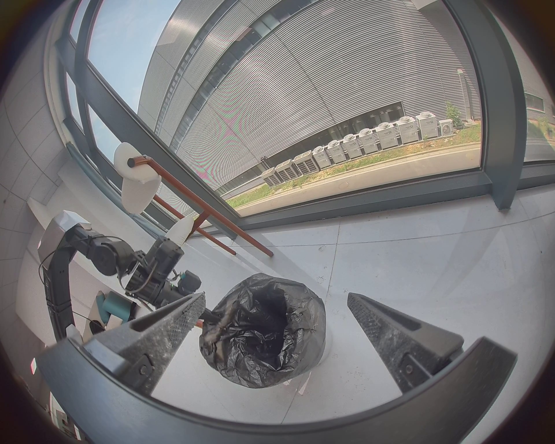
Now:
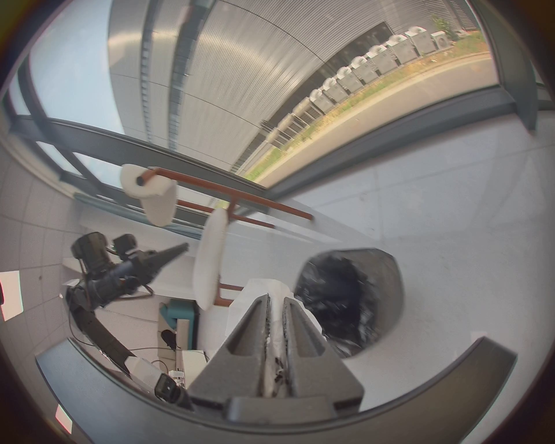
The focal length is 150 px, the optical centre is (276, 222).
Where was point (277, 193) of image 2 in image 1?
[249, 224]
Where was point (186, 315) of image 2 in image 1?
[121, 314]
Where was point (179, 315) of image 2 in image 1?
[113, 311]
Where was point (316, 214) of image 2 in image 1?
[277, 252]
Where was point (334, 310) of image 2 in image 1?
[260, 339]
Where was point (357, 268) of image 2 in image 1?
[287, 302]
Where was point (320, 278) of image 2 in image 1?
[253, 308]
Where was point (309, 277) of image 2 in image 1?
[244, 303]
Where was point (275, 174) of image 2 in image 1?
[256, 207]
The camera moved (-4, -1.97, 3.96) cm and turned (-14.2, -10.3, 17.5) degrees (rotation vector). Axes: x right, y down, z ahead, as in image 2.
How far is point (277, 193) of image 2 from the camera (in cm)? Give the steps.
In image 1: (249, 224)
Lens distortion: small
Without the rotation = (249, 224) rotated by (14.2, 10.3, -17.5) degrees = (272, 191)
Parallax in x = 272 - 277 = -5 px, too small to triangulate
Depth ≈ 94.3 cm
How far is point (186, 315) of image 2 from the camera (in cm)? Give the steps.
In image 1: (121, 314)
Lens distortion: too large to triangulate
Depth ≈ 238.2 cm
